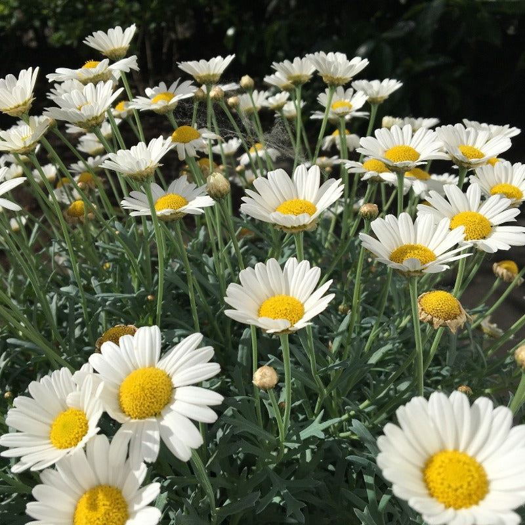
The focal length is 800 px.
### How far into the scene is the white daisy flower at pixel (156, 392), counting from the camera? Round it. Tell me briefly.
Estimated at 22 centimeters.

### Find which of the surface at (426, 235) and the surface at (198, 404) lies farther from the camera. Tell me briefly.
the surface at (426, 235)

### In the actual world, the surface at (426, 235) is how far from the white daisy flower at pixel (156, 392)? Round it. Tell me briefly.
About 10 centimeters, straight-line.

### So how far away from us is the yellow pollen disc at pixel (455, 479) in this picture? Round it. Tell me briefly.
Roughly 20 centimeters from the viewpoint.

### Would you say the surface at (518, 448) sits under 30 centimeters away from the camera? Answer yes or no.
yes

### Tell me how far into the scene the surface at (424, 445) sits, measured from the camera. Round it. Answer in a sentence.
The depth is 20 centimeters.

